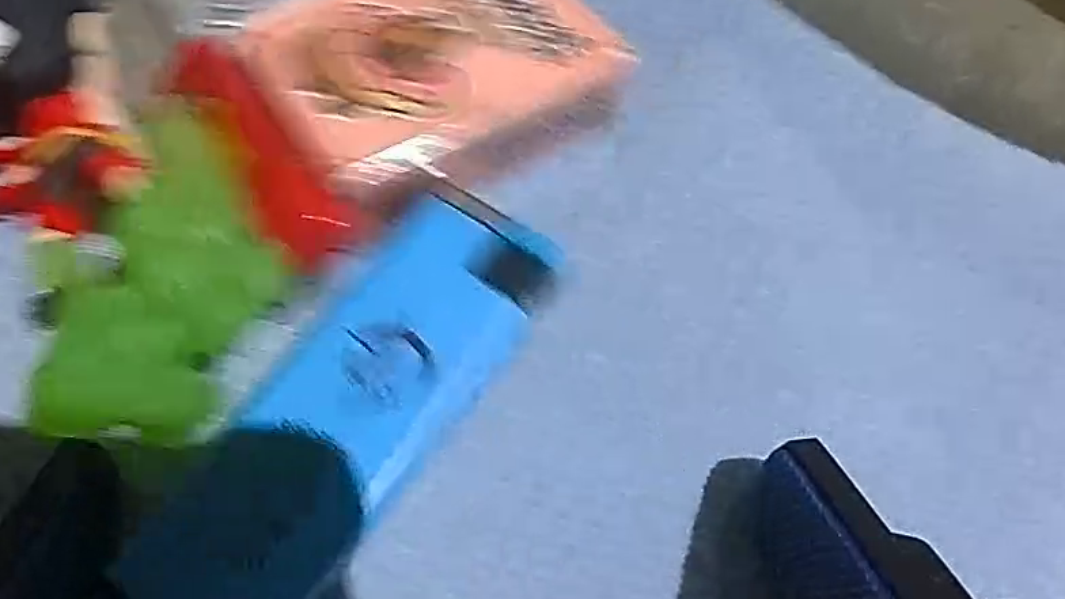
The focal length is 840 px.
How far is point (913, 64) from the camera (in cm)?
16.8
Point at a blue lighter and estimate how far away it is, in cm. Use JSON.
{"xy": [238, 557], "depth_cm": 9.8}
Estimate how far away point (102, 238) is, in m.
0.126
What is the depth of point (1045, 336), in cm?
12.8
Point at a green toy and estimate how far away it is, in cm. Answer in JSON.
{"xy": [140, 336], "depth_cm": 11.3}
